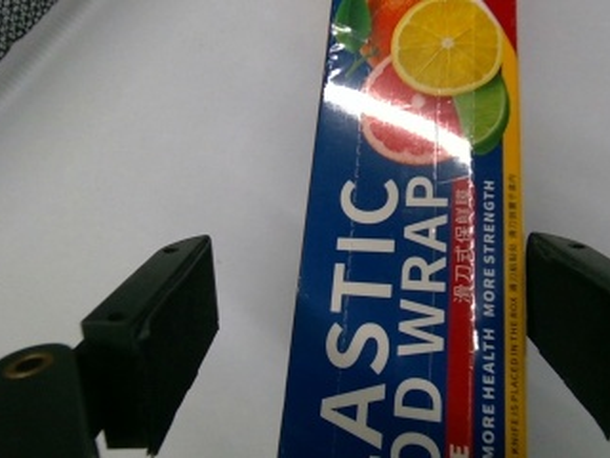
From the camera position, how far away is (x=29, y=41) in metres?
0.218

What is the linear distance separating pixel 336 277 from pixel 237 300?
7.2cm

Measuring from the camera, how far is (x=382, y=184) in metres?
0.103

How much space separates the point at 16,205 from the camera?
0.193m

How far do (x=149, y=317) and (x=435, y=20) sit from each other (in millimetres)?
105

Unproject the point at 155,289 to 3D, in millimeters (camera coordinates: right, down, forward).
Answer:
(-26, 10, 74)

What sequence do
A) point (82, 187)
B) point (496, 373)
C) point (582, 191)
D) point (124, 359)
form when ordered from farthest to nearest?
point (82, 187) → point (582, 191) → point (496, 373) → point (124, 359)

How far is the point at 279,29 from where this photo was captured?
19.1cm

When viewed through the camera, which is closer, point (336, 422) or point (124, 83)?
point (336, 422)

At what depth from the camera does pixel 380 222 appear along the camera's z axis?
0.100 meters

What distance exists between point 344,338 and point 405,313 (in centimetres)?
1.5

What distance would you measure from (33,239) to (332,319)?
0.505 feet

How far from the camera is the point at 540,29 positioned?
166 millimetres

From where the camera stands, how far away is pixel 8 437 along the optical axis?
0.049 meters

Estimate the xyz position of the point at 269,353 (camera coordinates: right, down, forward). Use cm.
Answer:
(-1.3, 4.6, 15.3)

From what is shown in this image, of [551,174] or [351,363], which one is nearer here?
[351,363]

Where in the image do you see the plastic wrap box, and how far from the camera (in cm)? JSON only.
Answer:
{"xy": [410, 247], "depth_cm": 9.6}

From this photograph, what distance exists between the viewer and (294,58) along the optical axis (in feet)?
0.607
